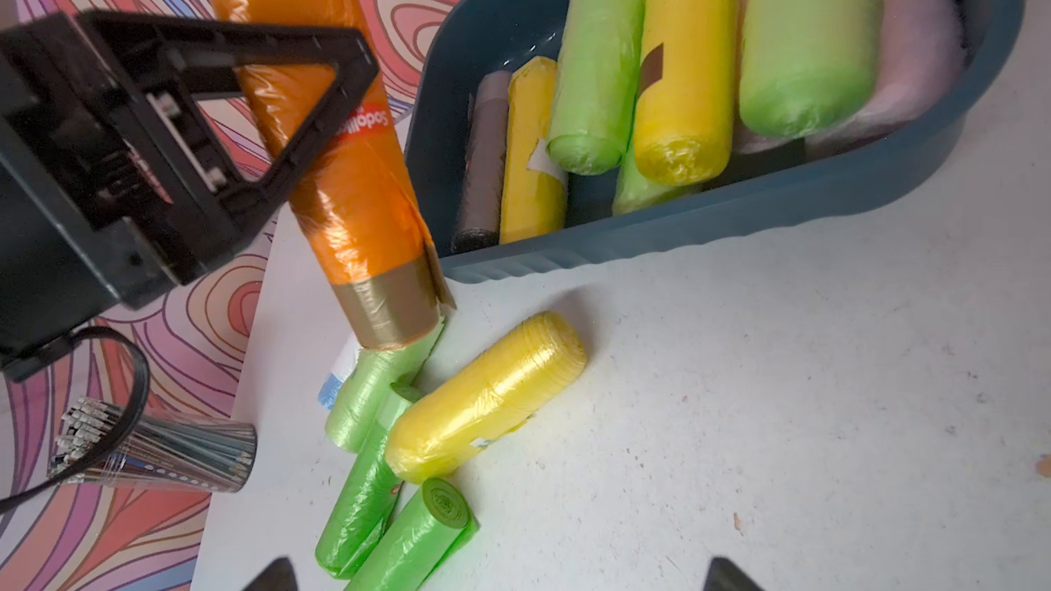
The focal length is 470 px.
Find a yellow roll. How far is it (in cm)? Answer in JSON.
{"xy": [532, 364], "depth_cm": 29.1}
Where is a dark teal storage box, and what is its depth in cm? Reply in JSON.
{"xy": [504, 24], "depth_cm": 42.0}
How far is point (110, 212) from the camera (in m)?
0.126
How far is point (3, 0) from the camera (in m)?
0.152
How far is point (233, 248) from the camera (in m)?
0.142
